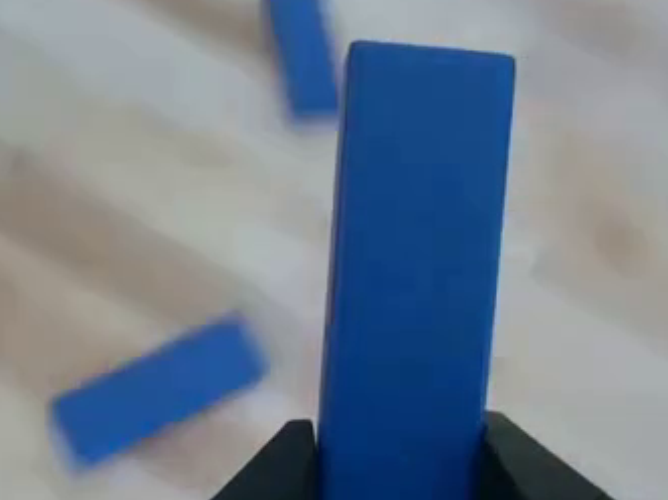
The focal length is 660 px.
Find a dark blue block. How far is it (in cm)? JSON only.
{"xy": [430, 93], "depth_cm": 8.8}
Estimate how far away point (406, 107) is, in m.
0.088
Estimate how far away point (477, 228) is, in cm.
8.9
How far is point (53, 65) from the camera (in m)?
0.277
